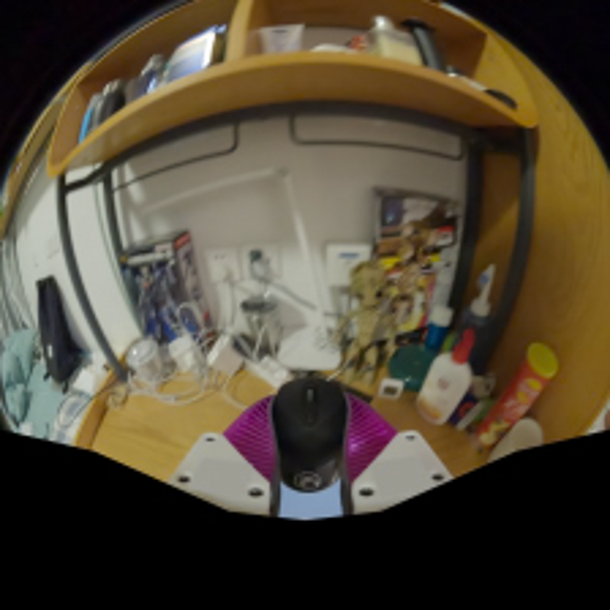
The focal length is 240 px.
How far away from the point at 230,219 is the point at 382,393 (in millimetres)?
490

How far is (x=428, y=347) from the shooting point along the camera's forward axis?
503 millimetres

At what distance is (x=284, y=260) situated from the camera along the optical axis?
0.53 meters

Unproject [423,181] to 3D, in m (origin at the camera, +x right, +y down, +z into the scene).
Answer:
(0.259, -0.271, 0.426)

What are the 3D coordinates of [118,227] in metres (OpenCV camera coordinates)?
(-0.495, -0.203, 0.455)

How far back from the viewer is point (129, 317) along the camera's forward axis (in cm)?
61.8

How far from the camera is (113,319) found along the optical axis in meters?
0.62

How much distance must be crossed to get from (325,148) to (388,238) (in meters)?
0.22

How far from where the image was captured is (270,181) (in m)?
0.44

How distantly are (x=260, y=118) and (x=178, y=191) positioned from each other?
0.28 metres

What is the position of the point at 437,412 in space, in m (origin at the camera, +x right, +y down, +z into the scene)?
(0.236, 0.195, 0.348)

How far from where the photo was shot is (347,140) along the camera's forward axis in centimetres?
38.5

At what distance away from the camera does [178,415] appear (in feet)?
1.35

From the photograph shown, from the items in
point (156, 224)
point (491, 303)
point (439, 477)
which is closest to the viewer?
point (439, 477)

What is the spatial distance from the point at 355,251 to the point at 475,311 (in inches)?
10.90

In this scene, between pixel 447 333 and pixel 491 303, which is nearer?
pixel 491 303

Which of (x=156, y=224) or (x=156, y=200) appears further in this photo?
(x=156, y=224)

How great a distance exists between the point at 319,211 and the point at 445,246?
27.6 centimetres

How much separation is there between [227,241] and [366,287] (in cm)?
32.3

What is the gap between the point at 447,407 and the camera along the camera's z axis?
12.88 inches

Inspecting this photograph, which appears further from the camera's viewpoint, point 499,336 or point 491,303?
point 491,303

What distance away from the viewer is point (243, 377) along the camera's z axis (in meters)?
0.51

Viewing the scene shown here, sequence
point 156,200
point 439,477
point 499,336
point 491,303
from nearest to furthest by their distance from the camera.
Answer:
1. point 439,477
2. point 499,336
3. point 491,303
4. point 156,200
